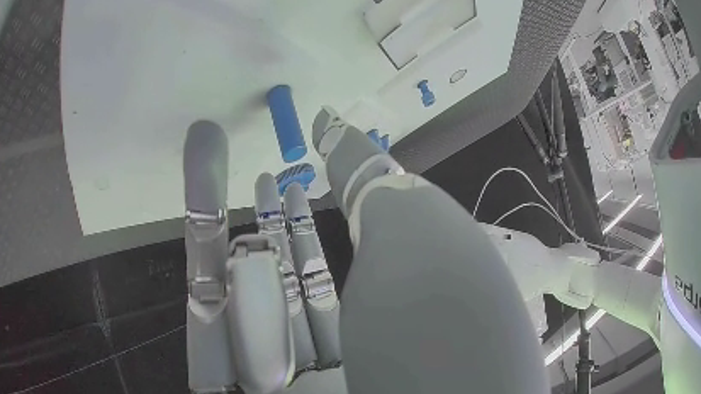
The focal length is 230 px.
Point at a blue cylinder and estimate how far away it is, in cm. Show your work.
Location: (284, 119)
Edge pixels: (276, 87), (296, 159)
Span in the image = √((296 − 276)² + (159 − 87)²) = 75 px
Real span ≈ 4.2 cm
Distance = focal length × real span / span in the image = 230 × 4.2 / 75 = 12.9 cm
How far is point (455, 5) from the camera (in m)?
0.111
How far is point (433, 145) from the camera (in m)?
0.502
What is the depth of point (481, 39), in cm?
18.0
